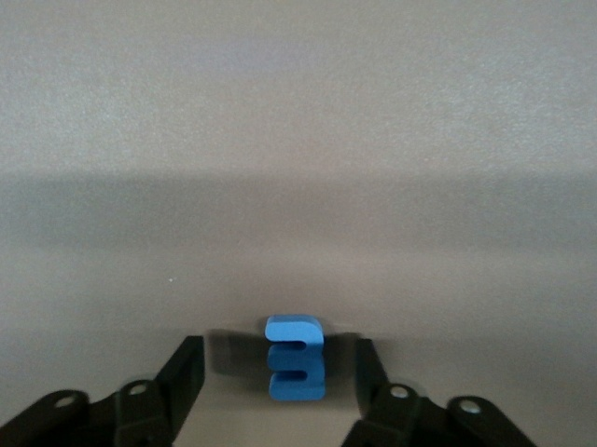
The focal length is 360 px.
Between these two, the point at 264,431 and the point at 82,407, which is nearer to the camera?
the point at 82,407

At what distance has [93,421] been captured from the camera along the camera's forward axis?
104 mm

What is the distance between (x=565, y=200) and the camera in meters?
0.14

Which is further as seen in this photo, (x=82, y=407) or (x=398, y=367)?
(x=398, y=367)

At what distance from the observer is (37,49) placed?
140 millimetres

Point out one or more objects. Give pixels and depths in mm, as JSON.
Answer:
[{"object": "blue comb-shaped letter", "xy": [296, 372], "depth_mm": 159}]

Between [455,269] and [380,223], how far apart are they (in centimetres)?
3.7

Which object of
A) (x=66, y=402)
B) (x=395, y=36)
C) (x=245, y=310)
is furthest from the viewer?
(x=245, y=310)

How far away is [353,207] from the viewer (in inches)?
5.72

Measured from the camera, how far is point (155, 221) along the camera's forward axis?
0.492 feet

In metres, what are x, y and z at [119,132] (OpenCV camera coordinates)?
(-0.073, -0.038, 0.144)

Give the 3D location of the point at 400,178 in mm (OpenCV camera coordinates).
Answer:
(39, -19, 143)

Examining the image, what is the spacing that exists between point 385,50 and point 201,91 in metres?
0.07

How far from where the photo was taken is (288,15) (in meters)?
0.13

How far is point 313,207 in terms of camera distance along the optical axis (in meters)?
0.15

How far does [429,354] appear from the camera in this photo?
15.6cm

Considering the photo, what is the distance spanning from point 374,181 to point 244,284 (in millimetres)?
69

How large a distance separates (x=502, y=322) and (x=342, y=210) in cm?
8.3
